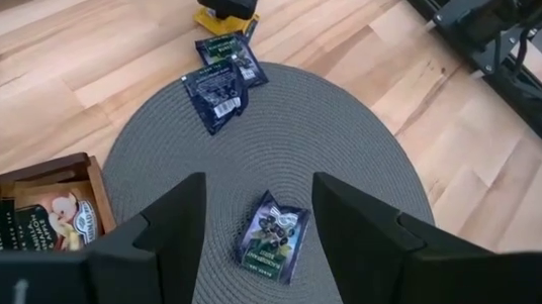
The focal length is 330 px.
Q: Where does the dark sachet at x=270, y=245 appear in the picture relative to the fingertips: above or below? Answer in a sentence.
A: The dark sachet at x=270, y=245 appears below the fingertips in the picture.
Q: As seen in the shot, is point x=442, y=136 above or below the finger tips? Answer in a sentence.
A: Point x=442, y=136 appears above the finger tips in the shot.
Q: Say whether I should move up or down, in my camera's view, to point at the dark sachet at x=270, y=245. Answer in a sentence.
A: To line up on the dark sachet at x=270, y=245, the camera view shows the gripper should go down.
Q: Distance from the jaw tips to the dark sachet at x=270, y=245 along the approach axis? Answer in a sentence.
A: Depth-wise, along the approach, the dark sachet at x=270, y=245 lies in front of the fingers by 16.1 centimetres.
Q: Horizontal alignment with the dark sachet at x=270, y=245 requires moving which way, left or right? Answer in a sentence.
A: To reach the dark sachet at x=270, y=245, the hand has to go right.
